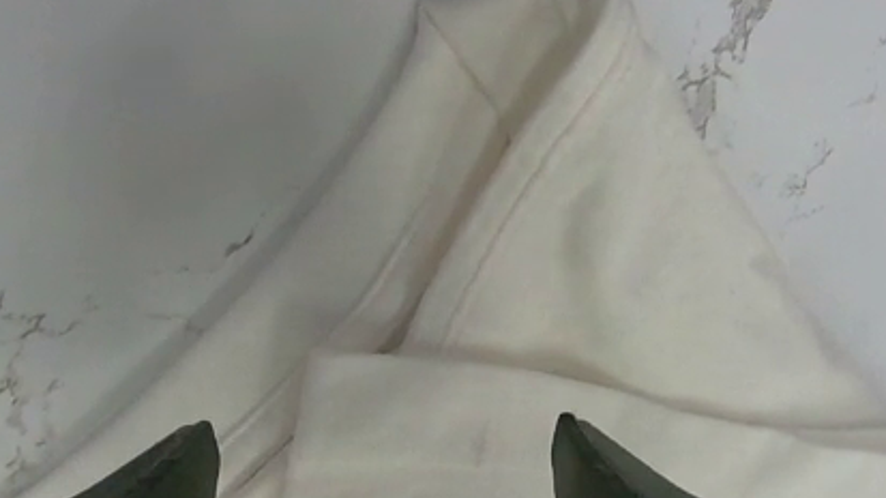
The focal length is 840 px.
Input: Along the approach direction, how far is the white cloth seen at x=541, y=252 past the fingertips? (Unit: m)
Output: 0.049m
Input: Check whether the end effector's approach axis comes within 0.05m of the white cloth.
Output: yes
